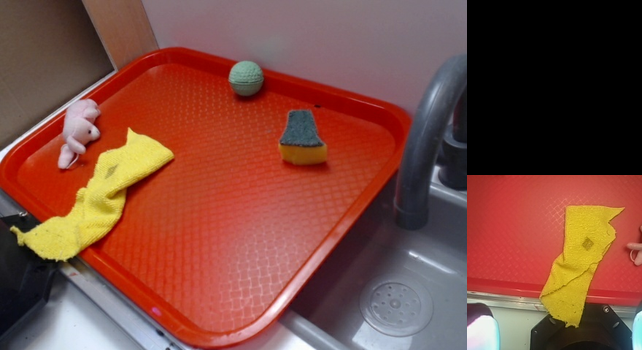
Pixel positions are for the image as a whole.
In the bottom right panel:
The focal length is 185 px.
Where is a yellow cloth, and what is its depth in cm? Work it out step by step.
Pixel: (581, 260)
Edges: (562, 321), (595, 205)
Apparent size = sqrt((595 - 562)**2 + (321 - 205)**2) = 121 px
Physical size ~ 18.0 cm
Distance from the camera = focal length * physical size / apparent size = 185 * 18.0 / 121 = 27.5 cm
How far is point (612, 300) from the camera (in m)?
0.269
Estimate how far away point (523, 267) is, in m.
0.288
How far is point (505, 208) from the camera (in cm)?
29.7
